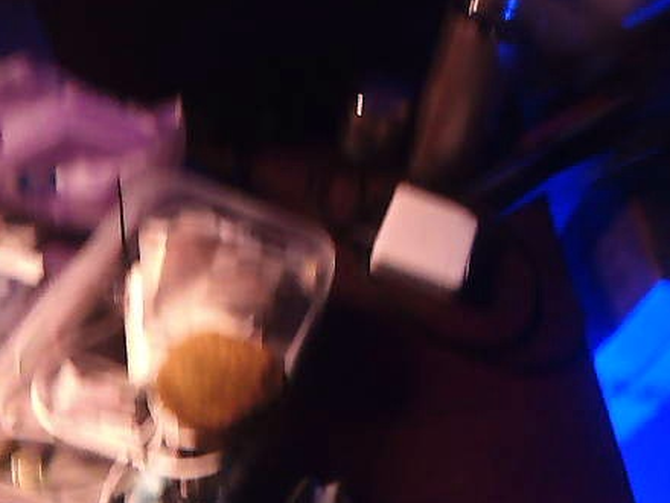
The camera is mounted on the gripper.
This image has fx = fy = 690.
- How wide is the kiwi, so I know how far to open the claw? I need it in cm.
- 5.9 centimeters.
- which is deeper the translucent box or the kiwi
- The translucent box.
